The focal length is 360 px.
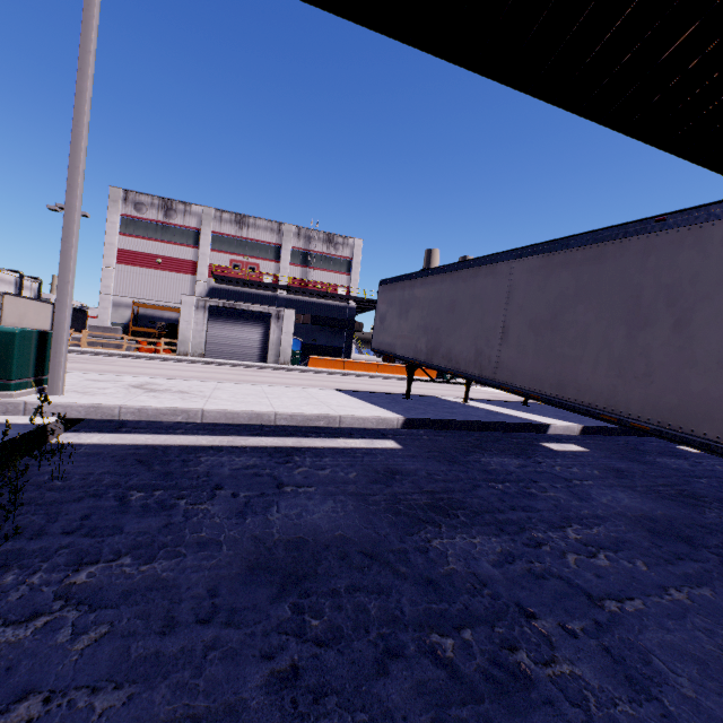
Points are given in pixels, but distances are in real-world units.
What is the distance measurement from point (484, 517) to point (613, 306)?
354 cm

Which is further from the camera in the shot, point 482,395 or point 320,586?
point 482,395

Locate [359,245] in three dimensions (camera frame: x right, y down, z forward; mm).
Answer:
(-195, -13323, 41594)

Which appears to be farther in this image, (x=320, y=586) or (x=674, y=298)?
(x=674, y=298)

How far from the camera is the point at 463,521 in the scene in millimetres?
4395

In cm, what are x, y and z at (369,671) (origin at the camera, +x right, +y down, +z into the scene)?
(5, 195, 227)

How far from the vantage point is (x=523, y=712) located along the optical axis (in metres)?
2.13

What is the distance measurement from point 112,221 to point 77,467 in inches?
1495

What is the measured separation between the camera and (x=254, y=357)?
1225 inches

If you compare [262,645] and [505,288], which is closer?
[262,645]

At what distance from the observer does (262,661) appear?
88.7 inches

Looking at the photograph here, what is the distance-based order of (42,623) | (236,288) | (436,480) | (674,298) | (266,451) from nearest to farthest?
1. (42,623)
2. (674,298)
3. (436,480)
4. (266,451)
5. (236,288)

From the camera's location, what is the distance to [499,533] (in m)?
4.20

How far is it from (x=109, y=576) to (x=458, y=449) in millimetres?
6157

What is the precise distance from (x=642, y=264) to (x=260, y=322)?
95.7 ft

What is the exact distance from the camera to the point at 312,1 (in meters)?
4.28

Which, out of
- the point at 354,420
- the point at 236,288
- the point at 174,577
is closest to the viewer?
the point at 174,577

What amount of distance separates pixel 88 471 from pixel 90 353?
919 inches

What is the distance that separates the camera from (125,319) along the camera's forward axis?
34.6 metres

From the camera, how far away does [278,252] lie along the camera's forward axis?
39031 millimetres

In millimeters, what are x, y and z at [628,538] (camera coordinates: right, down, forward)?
(3300, 2184, 4465)

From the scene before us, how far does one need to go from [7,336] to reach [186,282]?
111ft

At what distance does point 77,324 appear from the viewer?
4066cm
